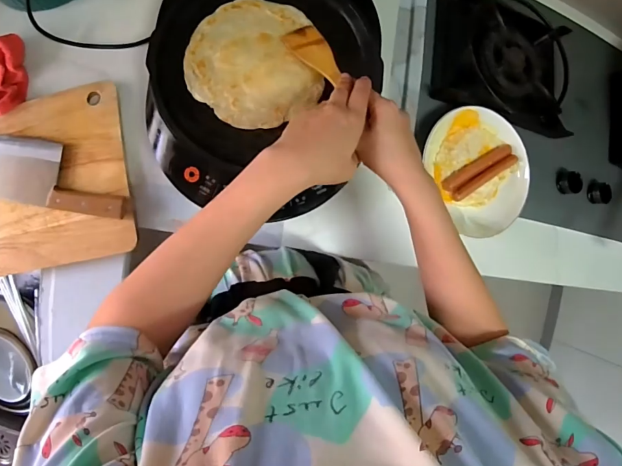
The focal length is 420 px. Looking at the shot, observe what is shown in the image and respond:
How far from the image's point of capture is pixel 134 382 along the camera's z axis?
0.283 m

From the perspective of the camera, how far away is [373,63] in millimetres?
547

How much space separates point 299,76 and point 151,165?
24.3cm

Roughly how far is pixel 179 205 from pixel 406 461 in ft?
1.590

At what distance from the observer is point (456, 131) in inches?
24.38

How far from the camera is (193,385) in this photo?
9.99 inches

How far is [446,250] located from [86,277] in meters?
0.501

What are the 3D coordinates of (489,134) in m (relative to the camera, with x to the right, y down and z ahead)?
(0.290, -0.160, 0.632)

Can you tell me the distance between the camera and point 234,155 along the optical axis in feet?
1.757

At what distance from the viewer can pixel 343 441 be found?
0.219 m

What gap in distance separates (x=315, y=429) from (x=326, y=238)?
41.0 cm

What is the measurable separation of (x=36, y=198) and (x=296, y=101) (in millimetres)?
398

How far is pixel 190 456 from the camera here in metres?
0.201

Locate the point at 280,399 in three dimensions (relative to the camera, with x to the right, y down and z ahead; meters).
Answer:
(-0.018, 0.103, 0.246)

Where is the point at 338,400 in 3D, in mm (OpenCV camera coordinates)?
(18, 104, 248)

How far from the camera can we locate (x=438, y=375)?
0.886ft

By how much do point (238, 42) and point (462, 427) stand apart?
510 mm

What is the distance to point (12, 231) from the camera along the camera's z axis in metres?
0.512
